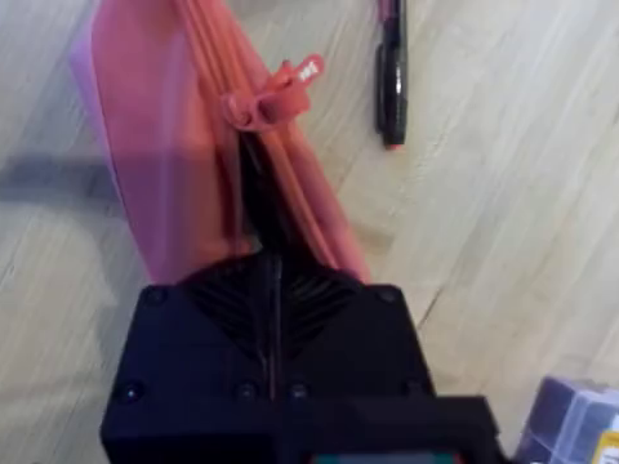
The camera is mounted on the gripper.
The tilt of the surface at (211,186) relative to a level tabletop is 21 degrees.
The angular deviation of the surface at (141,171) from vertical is 34 degrees.
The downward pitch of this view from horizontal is 69 degrees.
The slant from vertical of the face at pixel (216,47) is 66 degrees.
